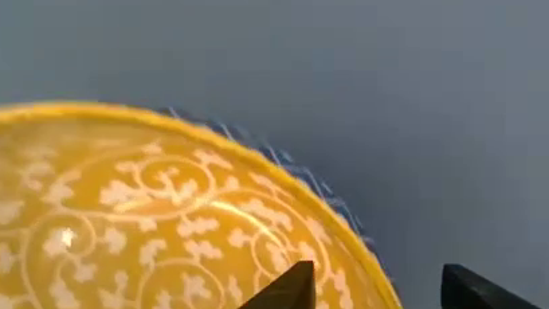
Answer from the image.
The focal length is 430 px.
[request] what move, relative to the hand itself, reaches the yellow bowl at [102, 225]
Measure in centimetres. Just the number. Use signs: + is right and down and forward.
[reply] [-7.6, -0.9, +1.3]
